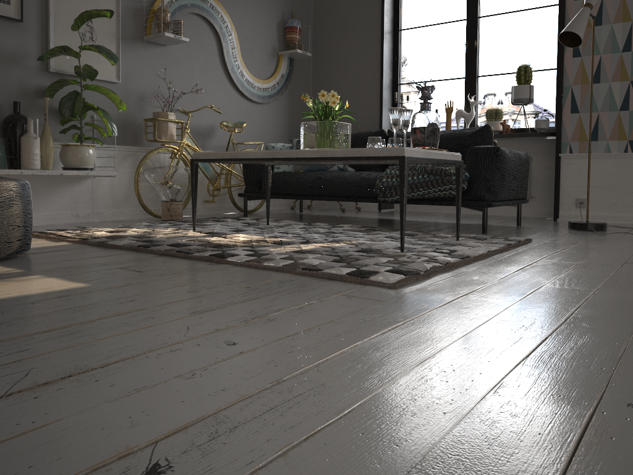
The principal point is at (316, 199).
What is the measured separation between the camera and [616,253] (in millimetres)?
2756

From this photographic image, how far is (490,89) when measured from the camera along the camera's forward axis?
36.1 meters

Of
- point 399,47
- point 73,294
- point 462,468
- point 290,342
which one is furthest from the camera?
point 399,47

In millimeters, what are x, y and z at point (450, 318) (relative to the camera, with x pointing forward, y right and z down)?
(1434, 353, 310)

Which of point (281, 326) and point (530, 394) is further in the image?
point (281, 326)

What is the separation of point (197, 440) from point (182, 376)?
0.25 metres

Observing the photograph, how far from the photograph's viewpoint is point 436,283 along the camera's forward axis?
1.90m

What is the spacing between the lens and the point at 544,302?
1.63m

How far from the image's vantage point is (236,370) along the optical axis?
3.37 ft

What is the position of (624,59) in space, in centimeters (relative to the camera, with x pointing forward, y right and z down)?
(456, 257, -117)

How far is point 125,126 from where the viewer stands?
442 cm

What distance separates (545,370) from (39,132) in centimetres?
378

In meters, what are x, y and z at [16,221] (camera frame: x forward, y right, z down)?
(2.29, -1.26, 0.09)

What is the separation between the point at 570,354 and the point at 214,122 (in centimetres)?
446

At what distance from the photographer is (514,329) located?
133cm

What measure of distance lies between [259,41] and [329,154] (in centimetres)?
333

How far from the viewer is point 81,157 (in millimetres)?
3813

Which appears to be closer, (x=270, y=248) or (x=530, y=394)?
(x=530, y=394)

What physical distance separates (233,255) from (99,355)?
128 cm

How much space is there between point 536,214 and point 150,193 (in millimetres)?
3589

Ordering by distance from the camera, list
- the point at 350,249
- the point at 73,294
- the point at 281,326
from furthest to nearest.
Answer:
1. the point at 350,249
2. the point at 73,294
3. the point at 281,326

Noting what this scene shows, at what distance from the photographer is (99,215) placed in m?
4.25

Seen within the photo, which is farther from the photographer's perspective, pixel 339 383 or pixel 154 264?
pixel 154 264
